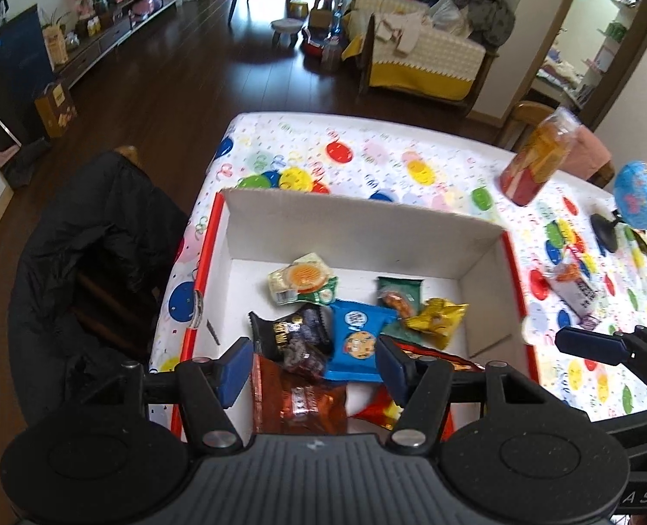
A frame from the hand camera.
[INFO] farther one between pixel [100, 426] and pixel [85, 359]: pixel [85, 359]
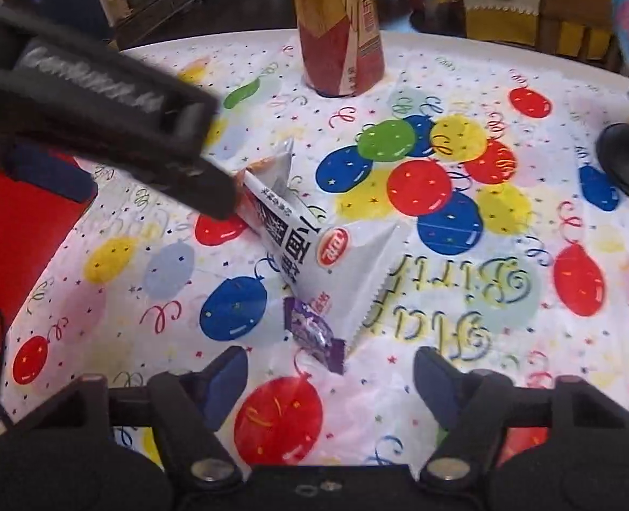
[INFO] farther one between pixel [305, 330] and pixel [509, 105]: pixel [509, 105]
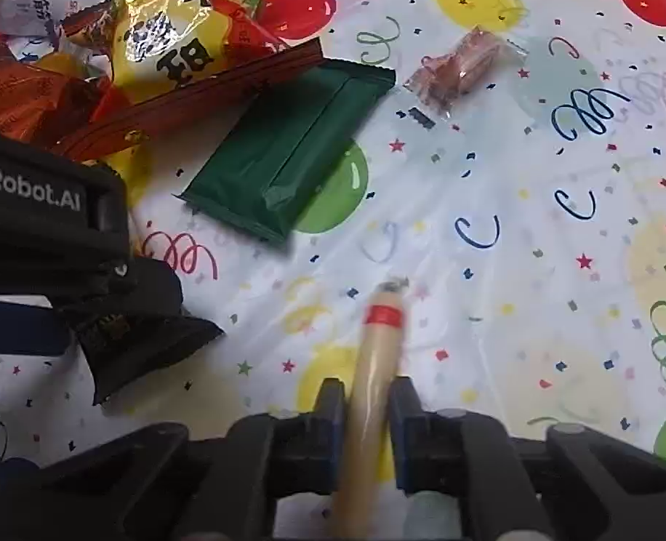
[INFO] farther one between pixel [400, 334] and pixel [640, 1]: pixel [640, 1]
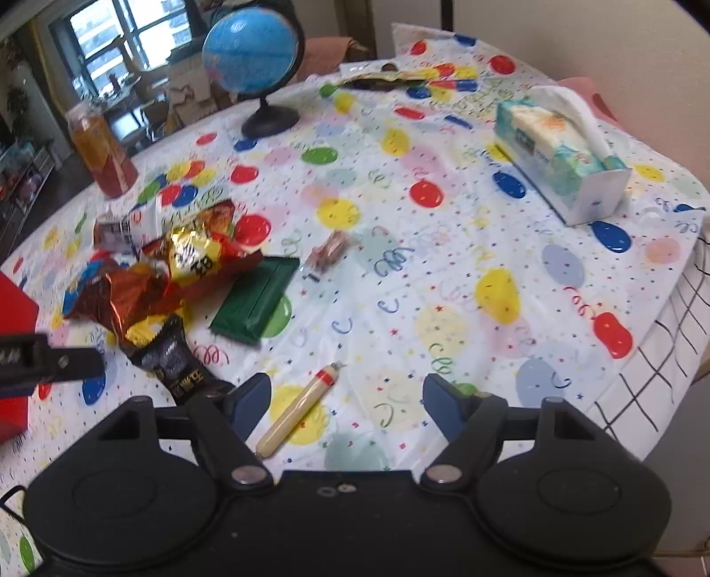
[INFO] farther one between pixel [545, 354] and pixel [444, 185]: pixel [444, 185]
